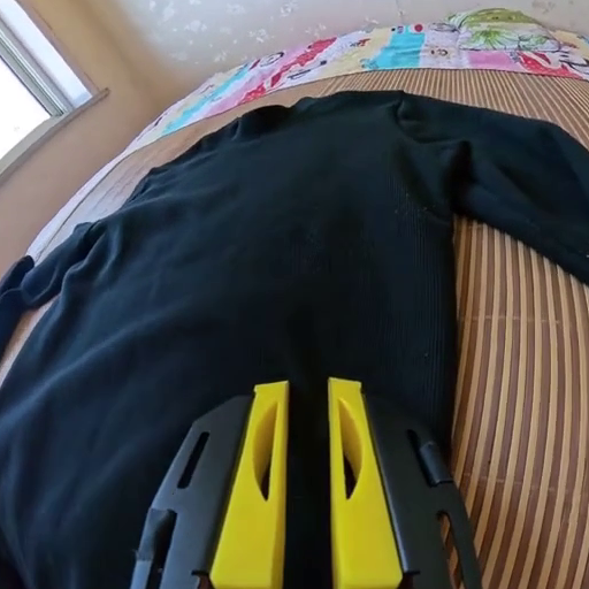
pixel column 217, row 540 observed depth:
55 mm
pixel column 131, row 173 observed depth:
815 mm
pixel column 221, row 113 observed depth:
835 mm
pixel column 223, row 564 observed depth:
49 mm
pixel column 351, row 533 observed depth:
56 mm
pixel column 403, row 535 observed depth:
54 mm
